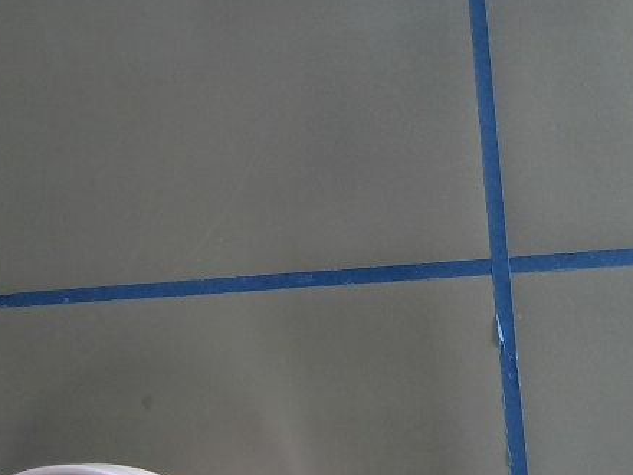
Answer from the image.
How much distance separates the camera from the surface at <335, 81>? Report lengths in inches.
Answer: 17.0
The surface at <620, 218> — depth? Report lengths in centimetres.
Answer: 38.3
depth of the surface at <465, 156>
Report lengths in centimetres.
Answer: 40.8
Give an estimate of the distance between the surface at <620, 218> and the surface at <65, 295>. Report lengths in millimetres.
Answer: 364
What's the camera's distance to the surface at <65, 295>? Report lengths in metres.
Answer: 0.467
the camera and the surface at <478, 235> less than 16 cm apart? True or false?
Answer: False.
